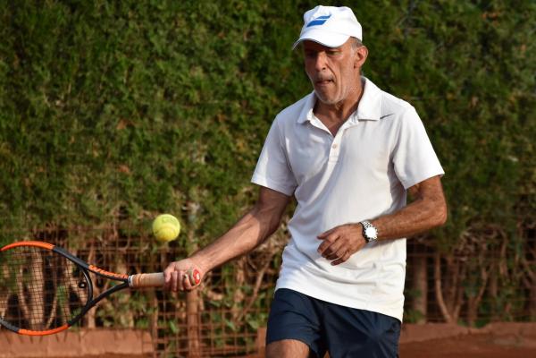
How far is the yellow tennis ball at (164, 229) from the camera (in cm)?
1122.7
